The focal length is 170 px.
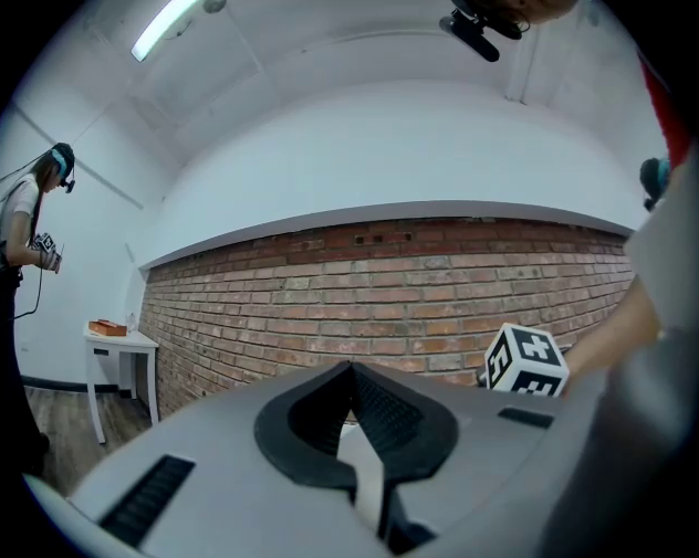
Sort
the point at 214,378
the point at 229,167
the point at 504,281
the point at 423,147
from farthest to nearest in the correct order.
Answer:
the point at 229,167
the point at 214,378
the point at 423,147
the point at 504,281

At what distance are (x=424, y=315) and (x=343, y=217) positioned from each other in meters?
0.46

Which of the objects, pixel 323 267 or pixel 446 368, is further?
pixel 323 267

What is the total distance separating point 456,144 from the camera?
0.56 m

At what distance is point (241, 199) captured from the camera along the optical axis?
74.2 centimetres

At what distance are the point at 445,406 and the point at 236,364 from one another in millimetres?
874

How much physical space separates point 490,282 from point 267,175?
1.14 m

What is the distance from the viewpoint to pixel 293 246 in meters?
0.74

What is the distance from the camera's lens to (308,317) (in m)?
0.62

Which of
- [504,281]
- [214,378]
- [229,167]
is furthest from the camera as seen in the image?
[229,167]

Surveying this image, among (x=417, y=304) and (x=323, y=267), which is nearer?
(x=417, y=304)

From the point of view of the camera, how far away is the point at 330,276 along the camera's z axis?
0.65 metres

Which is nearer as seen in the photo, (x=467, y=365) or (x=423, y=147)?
(x=467, y=365)

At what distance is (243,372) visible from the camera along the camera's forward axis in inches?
24.02

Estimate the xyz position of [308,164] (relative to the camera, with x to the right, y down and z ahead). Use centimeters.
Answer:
(-19.8, -55.4, 69.9)

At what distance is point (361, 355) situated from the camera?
541 millimetres

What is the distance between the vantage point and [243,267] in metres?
0.78

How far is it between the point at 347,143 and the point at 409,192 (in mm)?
463

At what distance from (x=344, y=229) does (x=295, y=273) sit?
283 mm

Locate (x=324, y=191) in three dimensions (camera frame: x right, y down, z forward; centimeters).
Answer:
(-9.8, -34.5, 61.1)

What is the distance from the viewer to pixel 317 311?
0.62 metres

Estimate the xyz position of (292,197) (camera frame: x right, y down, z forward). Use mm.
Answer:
(-240, -346, 644)

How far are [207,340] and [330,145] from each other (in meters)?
1.22
